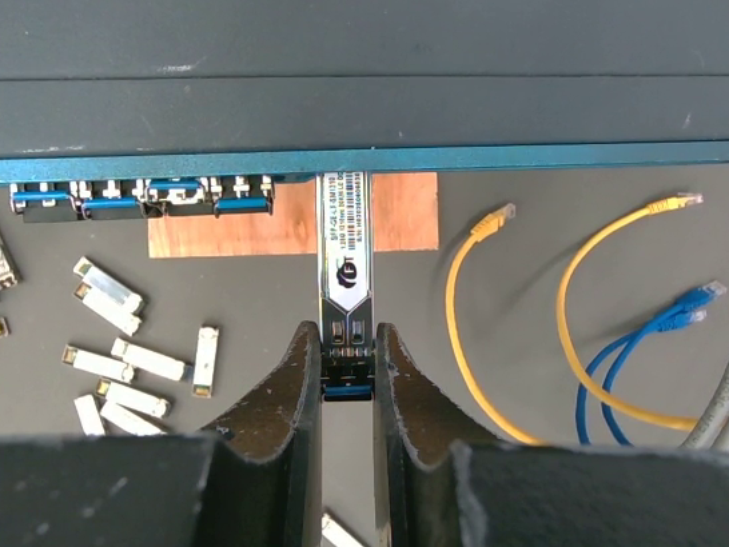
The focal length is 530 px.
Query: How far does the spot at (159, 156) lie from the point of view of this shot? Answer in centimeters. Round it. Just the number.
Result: 11
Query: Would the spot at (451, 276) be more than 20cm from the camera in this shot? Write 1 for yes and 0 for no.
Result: 1
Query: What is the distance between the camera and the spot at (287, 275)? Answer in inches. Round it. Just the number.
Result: 16
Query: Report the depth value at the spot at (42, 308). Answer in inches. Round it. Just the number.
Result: 15
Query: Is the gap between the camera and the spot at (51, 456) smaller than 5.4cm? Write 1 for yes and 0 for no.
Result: 1
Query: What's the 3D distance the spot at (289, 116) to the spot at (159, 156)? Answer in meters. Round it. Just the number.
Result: 0.03
